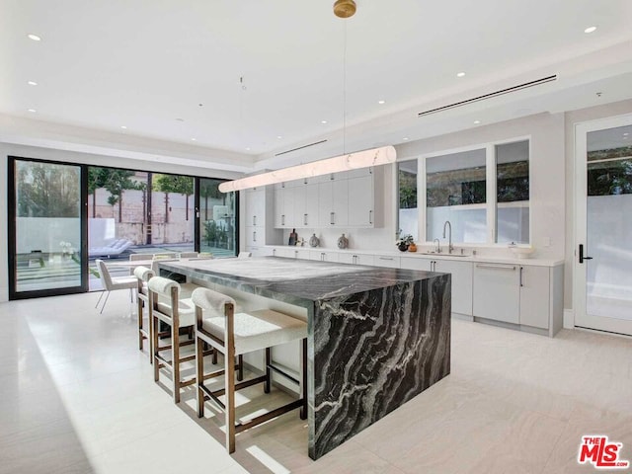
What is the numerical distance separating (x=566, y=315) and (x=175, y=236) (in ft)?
23.5

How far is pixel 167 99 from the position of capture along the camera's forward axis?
434cm

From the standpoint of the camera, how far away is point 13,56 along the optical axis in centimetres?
327

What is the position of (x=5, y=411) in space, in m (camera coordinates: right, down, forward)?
(-2.09, 1.17, 2.32)

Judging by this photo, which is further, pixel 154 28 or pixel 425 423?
pixel 154 28

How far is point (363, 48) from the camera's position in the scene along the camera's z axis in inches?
125

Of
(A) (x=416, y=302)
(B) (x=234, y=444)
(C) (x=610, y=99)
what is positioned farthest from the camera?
(C) (x=610, y=99)

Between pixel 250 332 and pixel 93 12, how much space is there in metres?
2.70

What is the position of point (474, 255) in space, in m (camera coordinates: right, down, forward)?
(2.29, 0.26, 4.97)

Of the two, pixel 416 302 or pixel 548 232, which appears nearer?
pixel 416 302

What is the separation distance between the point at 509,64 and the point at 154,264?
4317mm

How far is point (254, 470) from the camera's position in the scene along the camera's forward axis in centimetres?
178

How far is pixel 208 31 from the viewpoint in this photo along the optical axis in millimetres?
2912

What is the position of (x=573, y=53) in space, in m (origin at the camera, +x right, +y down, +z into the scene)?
(2.44, -1.73, 3.26)

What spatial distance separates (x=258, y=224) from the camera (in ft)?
26.8

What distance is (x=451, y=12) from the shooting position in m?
2.65

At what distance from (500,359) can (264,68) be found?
12.2 ft

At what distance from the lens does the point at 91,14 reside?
2.66 meters

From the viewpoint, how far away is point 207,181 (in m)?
8.09

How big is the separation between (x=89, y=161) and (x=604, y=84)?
7.65m

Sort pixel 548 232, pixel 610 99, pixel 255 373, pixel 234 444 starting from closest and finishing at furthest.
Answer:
pixel 234 444, pixel 255 373, pixel 610 99, pixel 548 232

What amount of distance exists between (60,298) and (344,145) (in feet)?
18.3

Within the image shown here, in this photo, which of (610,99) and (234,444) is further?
(610,99)
